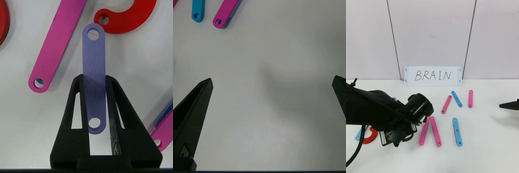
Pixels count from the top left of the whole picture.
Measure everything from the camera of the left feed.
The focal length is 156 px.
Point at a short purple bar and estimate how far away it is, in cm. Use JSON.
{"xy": [94, 57], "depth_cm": 12.3}
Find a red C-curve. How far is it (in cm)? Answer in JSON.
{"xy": [127, 19], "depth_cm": 13.8}
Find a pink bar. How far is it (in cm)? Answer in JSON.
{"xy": [57, 43], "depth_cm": 13.7}
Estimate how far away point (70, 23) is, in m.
0.135
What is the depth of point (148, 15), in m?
0.138
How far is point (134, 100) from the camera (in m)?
0.156
